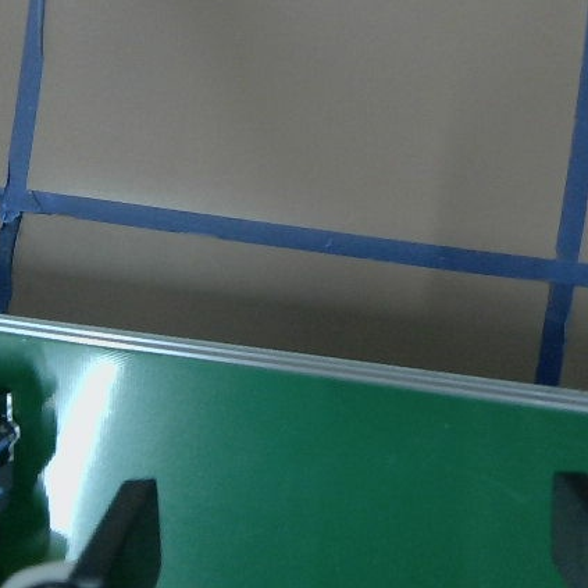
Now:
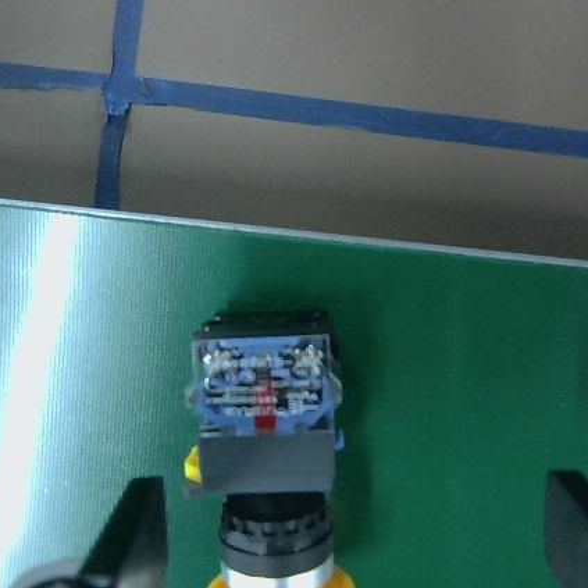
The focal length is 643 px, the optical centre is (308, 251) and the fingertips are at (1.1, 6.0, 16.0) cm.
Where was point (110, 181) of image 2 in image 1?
[4, 276]
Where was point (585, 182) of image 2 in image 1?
[404, 285]
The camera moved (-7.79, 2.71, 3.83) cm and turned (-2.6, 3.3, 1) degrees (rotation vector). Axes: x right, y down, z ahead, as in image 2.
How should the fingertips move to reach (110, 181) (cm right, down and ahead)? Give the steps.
In image 1: (4, 276)
Lens distortion: small
Corrected for the turn = (4, 276) rotated by (2.6, -3.3, -1) degrees = (-42, 253)
Shift in x = -42 - 110 = -152 px
Pixels from centre = -42 - 308 = -350 px
Depth = (focal length * move right - pixels from centre * move ahead) / shift = (643 * (-7.79) - (-350) * 3.83) / (-152) = (-5008.97 - (-1340.5)) / (-152) = -3668.47 / (-152) = 24.1 cm
Right of the camera = (x - centre x) * depth / focal length = (110 - 308) * 24.1 / 643 = -7.4 cm
Down from the camera = (y - centre y) * depth / focal length = (181 - 251) * 24.1 / 643 = -2.6 cm
From the fingertips = (right, down, depth) - fingertips = (-7.4, -2.6, 24.1) - (1.1, 6.0, 16.0) = (-8.5, -8.6, 8.1) cm
Would closing now pinch that exact spot? no
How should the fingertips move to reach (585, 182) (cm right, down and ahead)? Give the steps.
In image 1: (404, 285)
Lens distortion: small
Corrected for the turn = (404, 285) rotated by (2.6, -3.3, -1) degrees = (367, 254)
Shift in x = 367 - 585 = -218 px
Pixels from centre = 367 - 308 = 59 px
Depth = (focal length * move right - pixels from centre * move ahead) / shift = (643 * (-7.79) - 59 * 3.83) / (-218) = (-5008.97 - 225.97) / (-218) = -5234.94 / (-218) = 24.0 cm
Right of the camera = (x - centre x) * depth / focal length = (585 - 308) * 24.0 / 643 = 10.3 cm
Down from the camera = (y - centre y) * depth / focal length = (182 - 251) * 24.0 / 643 = -2.6 cm
From the fingertips = (right, down, depth) - fingertips = (10.3, -2.6, 24.0) - (1.1, 6.0, 16.0) = (9.2, -8.6, 8.0) cm
Would closing now pinch that exact spot? no
